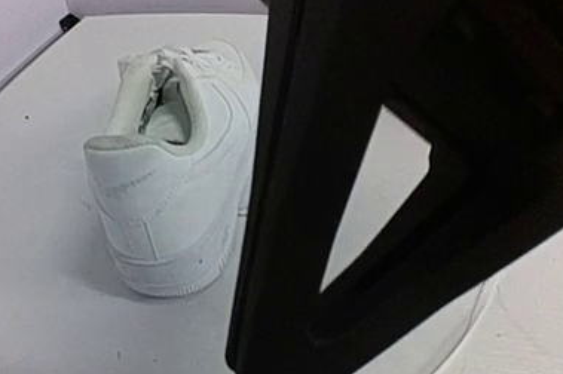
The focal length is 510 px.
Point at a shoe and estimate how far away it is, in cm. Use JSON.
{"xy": [170, 162], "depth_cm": 26.1}
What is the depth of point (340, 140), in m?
0.07
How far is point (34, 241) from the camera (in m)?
0.38
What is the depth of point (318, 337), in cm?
8.5
